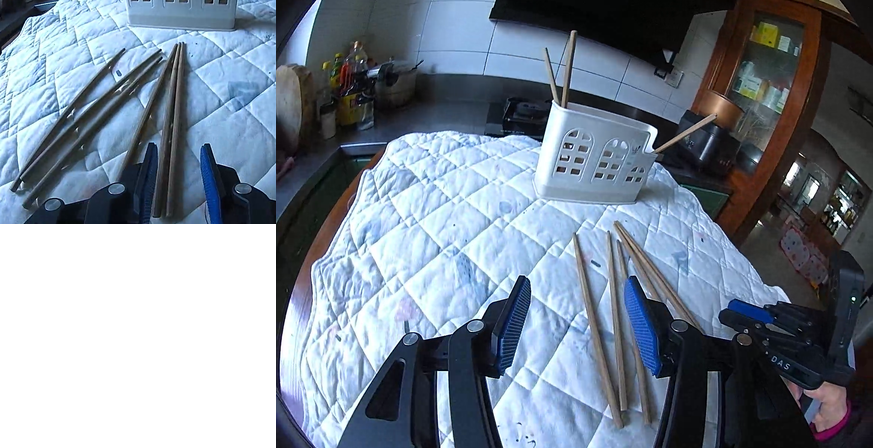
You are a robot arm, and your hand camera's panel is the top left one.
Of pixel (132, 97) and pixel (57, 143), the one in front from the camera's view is pixel (57, 143).
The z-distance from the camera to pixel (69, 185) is 18 centimetres.
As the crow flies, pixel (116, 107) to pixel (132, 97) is 2 centimetres.
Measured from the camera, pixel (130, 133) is 21 centimetres away.
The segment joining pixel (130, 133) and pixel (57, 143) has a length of 8 centimetres.
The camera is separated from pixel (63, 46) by 35 centimetres.
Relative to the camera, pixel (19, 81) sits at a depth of 31 centimetres.
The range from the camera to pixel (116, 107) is 23 centimetres.
